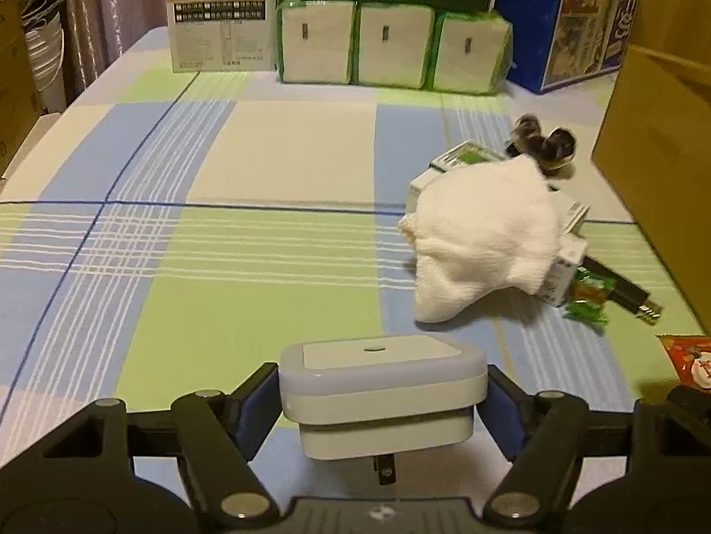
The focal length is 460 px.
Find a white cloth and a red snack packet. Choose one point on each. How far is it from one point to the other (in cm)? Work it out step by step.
White cloth: at (481, 229), depth ≈ 25.0 cm
Red snack packet: at (701, 363), depth ≈ 18.4 cm
Gap in the image plane ≈ 12.2 cm
Depth gap = 25.0 - 18.4 = 6.6 cm
Distance = √(gap in the image plane² + depth gap²) = √(12.2² + 6.6²) = 13.9 cm
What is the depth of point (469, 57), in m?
0.473
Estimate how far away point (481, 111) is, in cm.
48.0
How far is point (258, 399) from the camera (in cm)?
11.6
